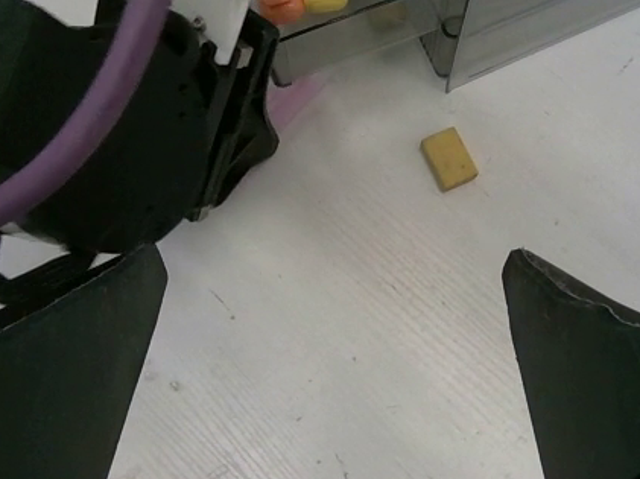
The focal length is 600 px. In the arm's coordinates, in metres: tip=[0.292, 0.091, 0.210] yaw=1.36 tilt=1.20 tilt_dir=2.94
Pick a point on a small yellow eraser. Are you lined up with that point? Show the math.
Small yellow eraser: pixel (449, 158)
Spot straight below the gripper: (353, 333)
Gap right in the picture ≈ 0.056 m
Gap up in the picture ≈ 0.098 m
Picture right, in the arm's axes = (cos(yaw), sin(yaw)) = (cos(1.36), sin(1.36)) = (0.209, 0.978)
Picture up, in the arm's axes = (-sin(yaw), cos(yaw)) = (-0.978, 0.209)
Move = gap right × picture right + gap up × picture up = 0.056 × (0.209, 0.978) + 0.098 × (-0.978, 0.209) = (-0.084, 0.075) m
Target = tip + move = (0.292, 0.091) + (-0.084, 0.075) = (0.208, 0.166) m
Distance to move = √((-0.084)² + 0.075²) = 0.113 m
Lined up (within 0.02 m)? 0.113 ≥ 0.02, so no
